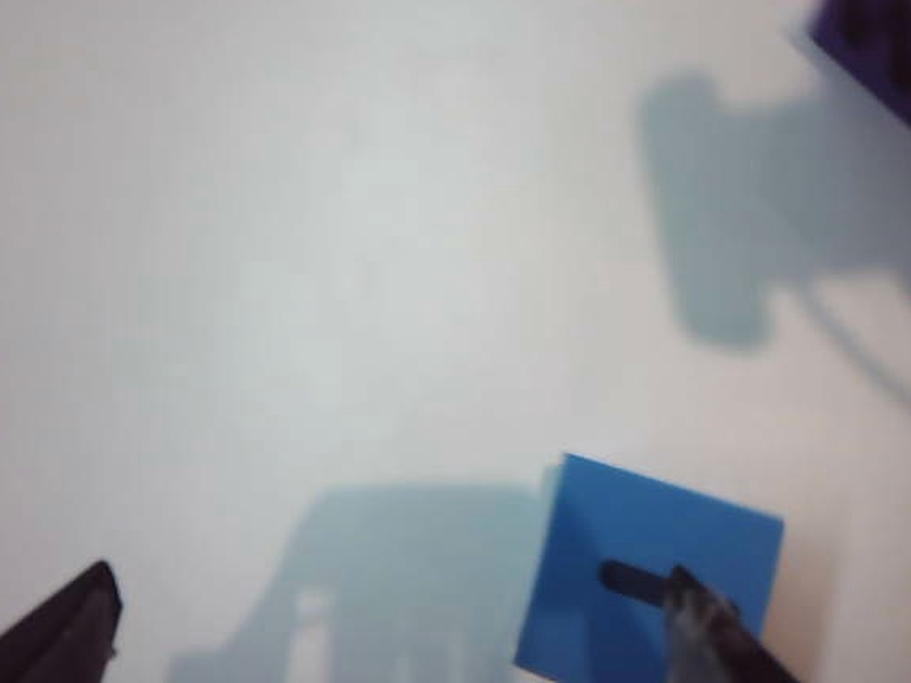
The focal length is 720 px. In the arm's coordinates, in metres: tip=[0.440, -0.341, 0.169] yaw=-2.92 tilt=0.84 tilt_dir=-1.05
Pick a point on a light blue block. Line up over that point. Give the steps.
Light blue block: at (651, 572)
Where the gripper would land: (524, 560)
Offset right in the image ≈ 0.028 m
Offset up in the image ≈ -0.001 m
Image right, in the arm's axes = (cos(yaw), sin(yaw)) = (cos(-2.92), sin(-2.92)) = (-0.976, -0.220)
Image up, in the arm's axes = (-sin(yaw), cos(yaw)) = (0.220, -0.976)
Move = offset right · image right + offset up · image up = 0.028 · (-0.976, -0.220) + (-0.001) · (0.220, -0.976) = (-0.028, -0.005) m
Goal = tip + move = (0.440, -0.341) + (-0.028, -0.005) = (0.412, -0.346) m
Length of the move = √((-0.028)² + (-0.005)²) = 0.028 m
Lined up already (within 0.02 m)? 0.028 ≥ 0.02, so no
